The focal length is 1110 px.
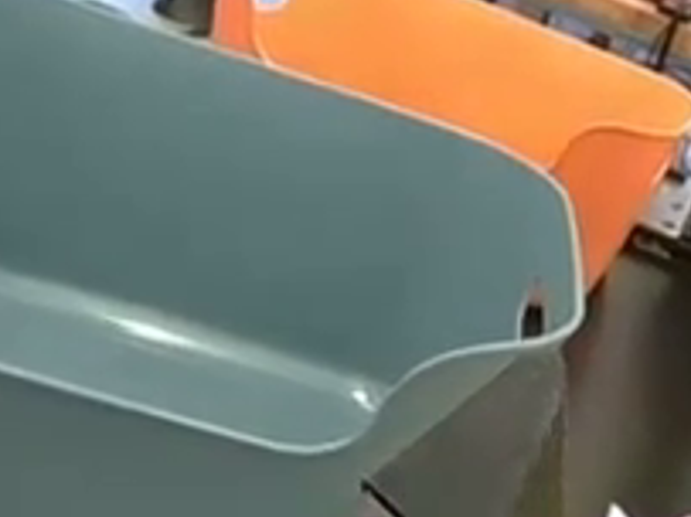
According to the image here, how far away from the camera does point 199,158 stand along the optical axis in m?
0.45

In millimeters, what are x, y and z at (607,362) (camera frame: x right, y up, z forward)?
(140, -55, 573)

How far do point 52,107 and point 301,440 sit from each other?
6.16 inches

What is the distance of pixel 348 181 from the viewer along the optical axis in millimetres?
442

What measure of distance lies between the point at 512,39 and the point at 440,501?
2.240 ft

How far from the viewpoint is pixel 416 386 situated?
292 mm

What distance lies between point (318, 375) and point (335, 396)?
0.01 metres

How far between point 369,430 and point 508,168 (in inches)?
6.27

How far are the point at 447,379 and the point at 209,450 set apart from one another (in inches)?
2.57

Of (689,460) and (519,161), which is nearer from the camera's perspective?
(519,161)

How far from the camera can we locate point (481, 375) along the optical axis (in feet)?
0.97

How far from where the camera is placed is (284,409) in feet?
1.49

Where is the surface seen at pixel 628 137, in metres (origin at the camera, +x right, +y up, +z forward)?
(0.145, 0.062, 0.550)

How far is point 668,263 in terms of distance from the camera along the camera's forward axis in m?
0.74

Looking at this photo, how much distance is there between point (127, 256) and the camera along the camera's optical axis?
45.9 centimetres

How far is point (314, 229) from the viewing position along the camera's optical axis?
45.0cm

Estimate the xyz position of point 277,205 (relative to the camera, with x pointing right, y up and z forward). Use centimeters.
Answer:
(-2.4, 2.1, 44.5)

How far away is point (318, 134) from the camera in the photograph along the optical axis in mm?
435

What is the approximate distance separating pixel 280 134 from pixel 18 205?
0.10m
